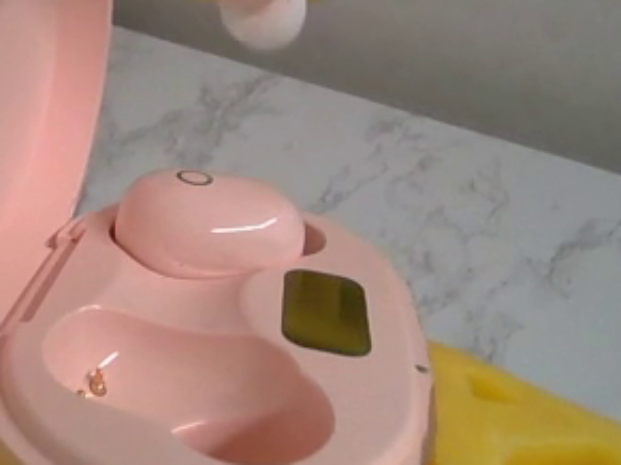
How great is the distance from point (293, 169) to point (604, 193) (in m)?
0.242

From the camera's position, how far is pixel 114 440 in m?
0.061

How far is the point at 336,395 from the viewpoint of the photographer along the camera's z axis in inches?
2.76

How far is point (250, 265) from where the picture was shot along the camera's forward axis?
88 millimetres

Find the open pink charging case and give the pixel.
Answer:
(205,453)

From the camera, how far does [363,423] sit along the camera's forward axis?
0.222ft

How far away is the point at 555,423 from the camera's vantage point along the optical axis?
7.4 centimetres

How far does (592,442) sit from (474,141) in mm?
659

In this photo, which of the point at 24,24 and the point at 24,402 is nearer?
the point at 24,402

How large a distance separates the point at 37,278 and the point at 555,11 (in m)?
0.695

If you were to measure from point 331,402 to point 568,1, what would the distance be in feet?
2.280

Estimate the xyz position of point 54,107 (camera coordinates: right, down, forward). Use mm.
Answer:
(-31, -15, 96)

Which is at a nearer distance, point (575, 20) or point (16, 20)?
point (16, 20)

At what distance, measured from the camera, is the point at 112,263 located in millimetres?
83

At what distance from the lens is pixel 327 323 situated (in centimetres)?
8.1

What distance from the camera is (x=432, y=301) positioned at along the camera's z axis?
0.566 m

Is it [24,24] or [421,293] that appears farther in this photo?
[421,293]

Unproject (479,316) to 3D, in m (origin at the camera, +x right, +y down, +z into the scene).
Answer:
(0.106, 0.052, 0.561)
